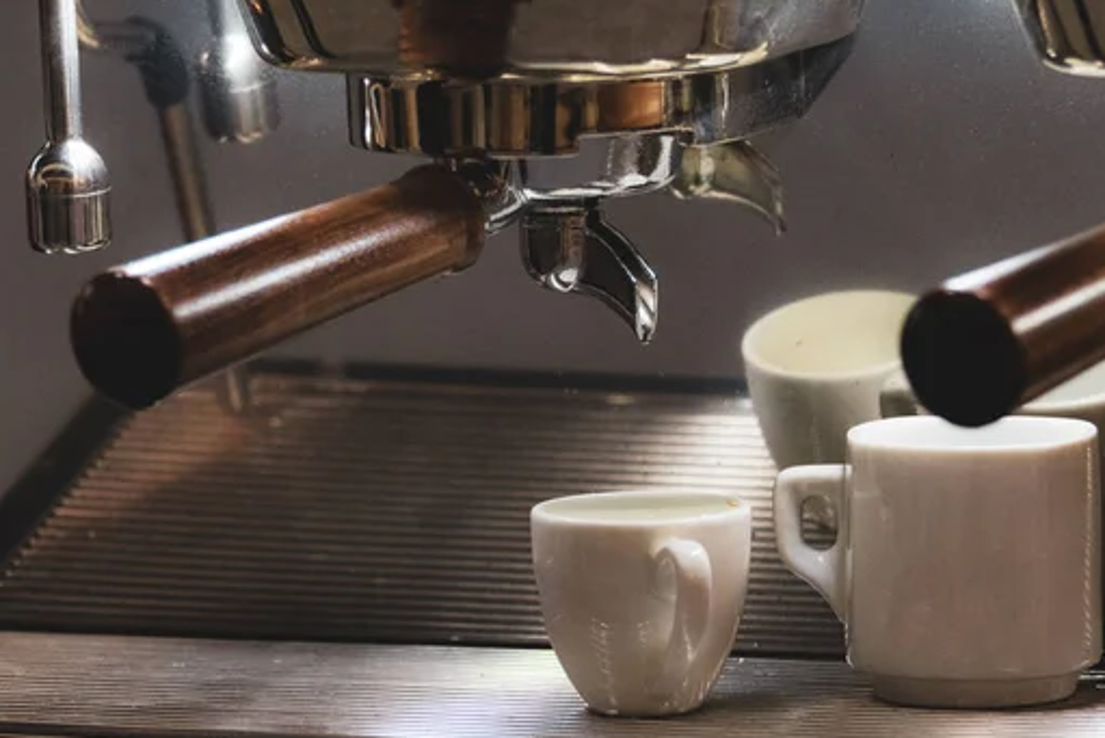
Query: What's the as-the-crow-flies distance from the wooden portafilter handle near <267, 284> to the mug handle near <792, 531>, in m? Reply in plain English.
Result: Looks like 0.278m.
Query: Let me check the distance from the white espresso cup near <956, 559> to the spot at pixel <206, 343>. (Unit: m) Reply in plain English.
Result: Around 0.279m.
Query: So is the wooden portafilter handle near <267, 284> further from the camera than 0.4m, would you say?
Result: yep
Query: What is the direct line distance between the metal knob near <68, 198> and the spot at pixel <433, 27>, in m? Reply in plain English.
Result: Straight line: 0.162m.
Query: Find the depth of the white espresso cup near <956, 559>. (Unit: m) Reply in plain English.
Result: 0.994m from the camera.
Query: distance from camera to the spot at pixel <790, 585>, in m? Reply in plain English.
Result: It's roughly 1.066m from the lens.
